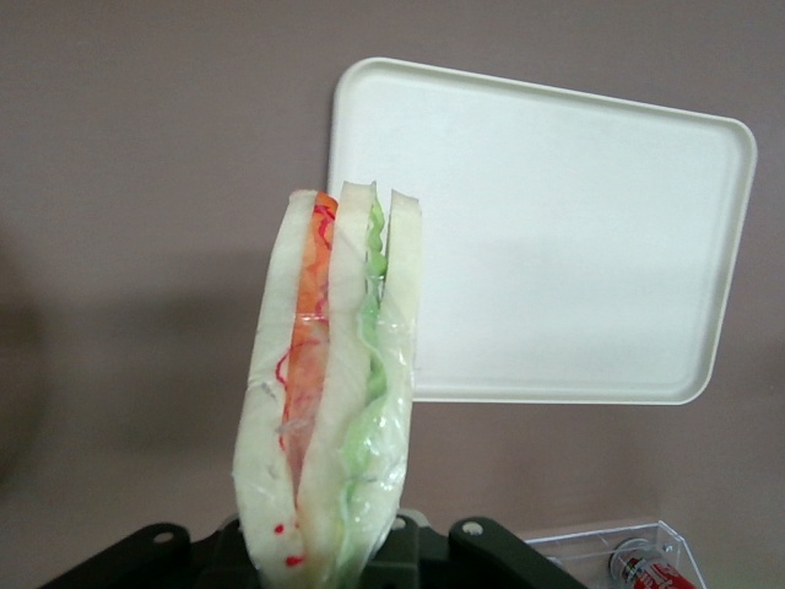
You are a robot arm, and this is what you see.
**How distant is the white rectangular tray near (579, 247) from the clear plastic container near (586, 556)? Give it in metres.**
0.314 m

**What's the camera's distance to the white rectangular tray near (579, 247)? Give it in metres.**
0.421 m

